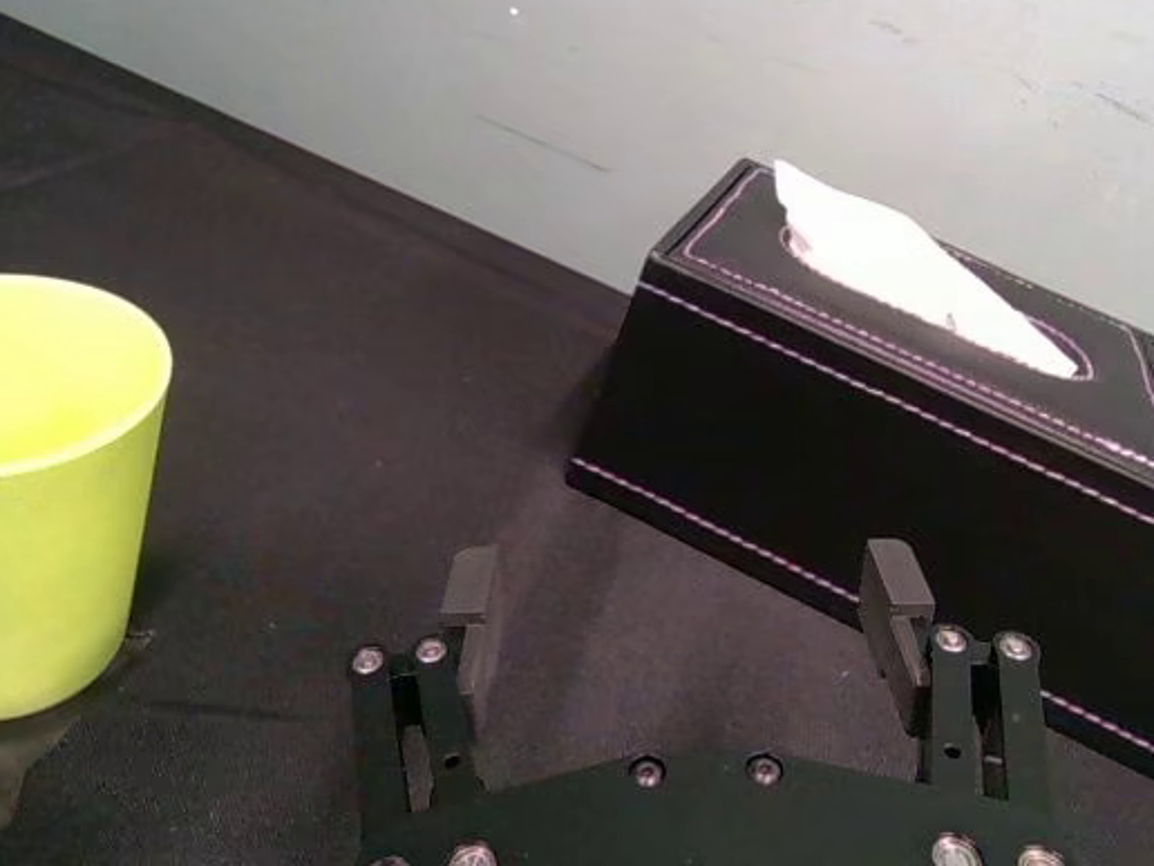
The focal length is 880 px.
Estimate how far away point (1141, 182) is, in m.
0.57
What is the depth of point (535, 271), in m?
0.43
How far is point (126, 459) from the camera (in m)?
0.17
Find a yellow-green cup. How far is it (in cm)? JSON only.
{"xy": [32, 374], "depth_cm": 19.5}
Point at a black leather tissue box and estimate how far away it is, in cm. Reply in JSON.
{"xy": [1126, 509], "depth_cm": 24.4}
